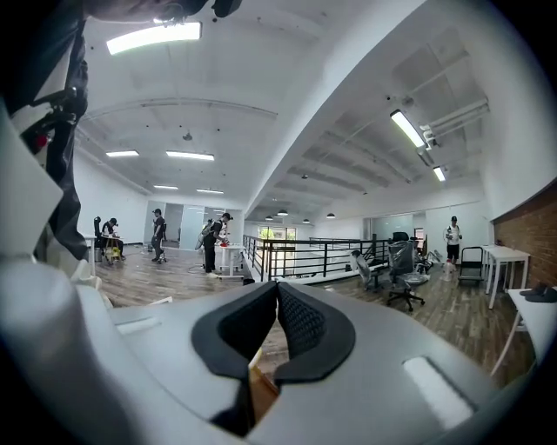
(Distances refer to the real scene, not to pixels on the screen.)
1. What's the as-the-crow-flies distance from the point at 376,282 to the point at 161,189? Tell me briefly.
~9.03 meters
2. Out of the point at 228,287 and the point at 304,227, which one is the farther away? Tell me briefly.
The point at 304,227 is the farther one.
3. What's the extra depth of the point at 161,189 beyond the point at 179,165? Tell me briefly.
My estimate is 1.03 meters.
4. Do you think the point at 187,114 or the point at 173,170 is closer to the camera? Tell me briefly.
The point at 187,114 is the nearer one.
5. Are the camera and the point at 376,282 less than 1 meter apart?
no
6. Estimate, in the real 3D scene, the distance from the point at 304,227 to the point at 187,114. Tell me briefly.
It comes to 5.50 meters.
